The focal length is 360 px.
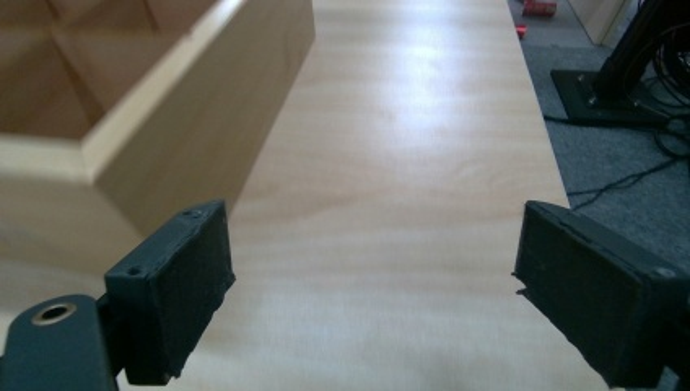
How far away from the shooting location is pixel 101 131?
0.108m

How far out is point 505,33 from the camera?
0.927 feet

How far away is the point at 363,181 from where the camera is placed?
19.1 centimetres

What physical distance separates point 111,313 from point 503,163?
0.188 m

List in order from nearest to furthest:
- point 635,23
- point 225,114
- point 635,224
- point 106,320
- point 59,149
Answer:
point 106,320 < point 59,149 < point 225,114 < point 635,224 < point 635,23

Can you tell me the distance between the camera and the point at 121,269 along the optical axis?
0.063 meters

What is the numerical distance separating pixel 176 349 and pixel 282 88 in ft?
0.631

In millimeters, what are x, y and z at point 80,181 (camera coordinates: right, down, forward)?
(-75, -4, 100)

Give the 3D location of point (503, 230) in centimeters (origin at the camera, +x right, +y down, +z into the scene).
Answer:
(7.5, 1.7, 16.7)

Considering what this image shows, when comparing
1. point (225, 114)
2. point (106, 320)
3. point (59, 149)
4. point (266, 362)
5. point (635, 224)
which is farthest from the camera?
point (635, 224)

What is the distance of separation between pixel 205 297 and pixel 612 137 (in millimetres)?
1408

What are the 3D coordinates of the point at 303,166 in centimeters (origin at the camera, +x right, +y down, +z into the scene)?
(-2.3, -1.6, 20.0)

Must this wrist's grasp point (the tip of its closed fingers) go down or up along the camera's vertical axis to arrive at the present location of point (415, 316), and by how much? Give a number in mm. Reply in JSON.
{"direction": "down", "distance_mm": 43}

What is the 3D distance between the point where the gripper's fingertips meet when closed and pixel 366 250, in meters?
0.055

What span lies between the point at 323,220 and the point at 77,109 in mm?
137

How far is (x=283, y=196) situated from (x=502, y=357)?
12.3 centimetres

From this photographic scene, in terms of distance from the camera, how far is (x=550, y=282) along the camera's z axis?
0.082 meters

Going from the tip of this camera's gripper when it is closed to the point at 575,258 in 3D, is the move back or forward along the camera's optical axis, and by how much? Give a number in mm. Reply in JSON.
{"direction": "back", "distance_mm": 38}

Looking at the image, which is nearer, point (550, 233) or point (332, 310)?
point (550, 233)

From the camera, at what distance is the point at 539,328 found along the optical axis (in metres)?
0.138

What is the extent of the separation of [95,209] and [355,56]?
0.705ft

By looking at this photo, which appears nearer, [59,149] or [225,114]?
[59,149]

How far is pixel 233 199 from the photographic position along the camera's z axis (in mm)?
183

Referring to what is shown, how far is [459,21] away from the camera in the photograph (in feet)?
0.979

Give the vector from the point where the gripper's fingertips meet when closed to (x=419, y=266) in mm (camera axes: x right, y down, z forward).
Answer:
(24, 25, 45)

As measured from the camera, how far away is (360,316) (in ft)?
0.475

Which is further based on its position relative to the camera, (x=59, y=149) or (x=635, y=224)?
(x=635, y=224)
